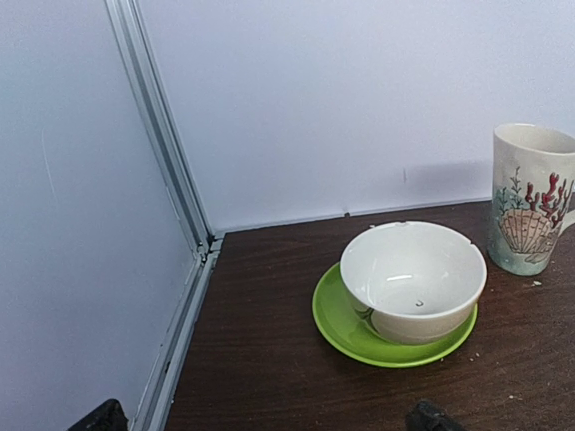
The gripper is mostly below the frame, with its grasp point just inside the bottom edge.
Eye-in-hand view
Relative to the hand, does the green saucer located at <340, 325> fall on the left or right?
Right
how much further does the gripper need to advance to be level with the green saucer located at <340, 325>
~169 mm
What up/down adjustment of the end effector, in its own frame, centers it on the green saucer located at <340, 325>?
Down 91 mm
